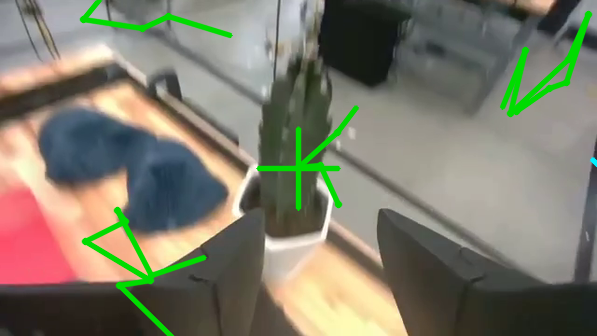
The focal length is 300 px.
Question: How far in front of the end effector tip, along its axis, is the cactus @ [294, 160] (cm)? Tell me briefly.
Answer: 19 cm.

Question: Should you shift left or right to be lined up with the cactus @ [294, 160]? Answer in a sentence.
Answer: That's left.

